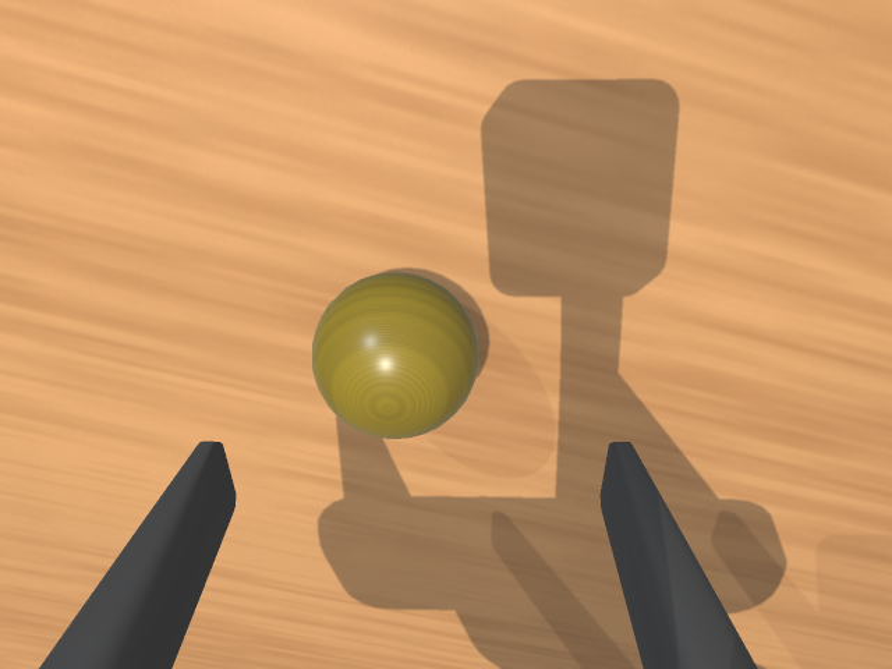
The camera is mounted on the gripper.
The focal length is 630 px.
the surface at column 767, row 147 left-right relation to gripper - Right.
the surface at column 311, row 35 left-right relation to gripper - Left.
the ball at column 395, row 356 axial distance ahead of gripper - 2.6 centimetres.
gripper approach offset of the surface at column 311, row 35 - 6.4 centimetres.
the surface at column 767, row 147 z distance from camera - 14.2 centimetres.
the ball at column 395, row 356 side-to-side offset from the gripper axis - 0.6 centimetres to the left.
